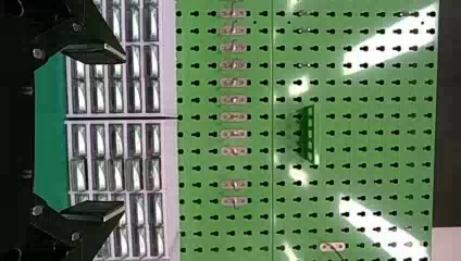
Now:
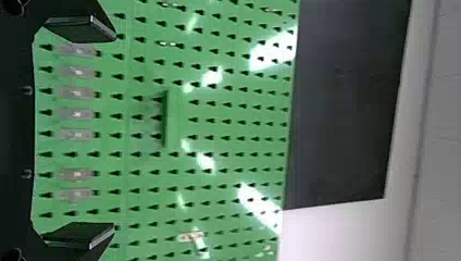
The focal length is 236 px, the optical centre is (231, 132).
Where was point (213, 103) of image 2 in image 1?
[349, 116]
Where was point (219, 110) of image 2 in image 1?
[355, 122]
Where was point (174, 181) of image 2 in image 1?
[315, 191]
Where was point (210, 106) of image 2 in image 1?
[346, 118]
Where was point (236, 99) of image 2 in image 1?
[372, 109]
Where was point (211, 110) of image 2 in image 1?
[347, 122]
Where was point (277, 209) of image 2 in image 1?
[426, 225]
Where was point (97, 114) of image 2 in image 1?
[249, 133]
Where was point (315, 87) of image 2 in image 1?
out of view
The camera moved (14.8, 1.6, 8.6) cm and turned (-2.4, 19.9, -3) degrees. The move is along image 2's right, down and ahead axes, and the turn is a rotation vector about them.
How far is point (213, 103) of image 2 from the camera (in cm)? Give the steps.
In image 1: (349, 116)
Lens distortion: small
Without the rotation = (349, 116) rotated by (2.4, -19.9, 3) degrees = (260, 112)
Shift in x = 260 - 213 = 47 px
Pixels from centre = 260 - 231 = 29 px
Depth = (focal length * move right - pixels from centre * move ahead) / shift = (236 * 14.8 - 29 * 8.6) / 47 = (3492.8 - 249.4) / 47 = 3243.4 / 47 = 69.0 cm
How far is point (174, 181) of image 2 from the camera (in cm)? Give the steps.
In image 1: (315, 191)
Lens distortion: small
Without the rotation = (315, 191) rotated by (2.4, -19.9, 3) degrees = (227, 179)
Shift in x = 227 - 174 = 53 px
Pixels from centre = 227 - 231 = -4 px
Depth = (focal length * move right - pixels from centre * move ahead) / shift = (236 * 14.8 - (-4) * 8.6) / 53 = (3492.8 - (-34.4)) / 53 = 3527.2 / 53 = 66.6 cm
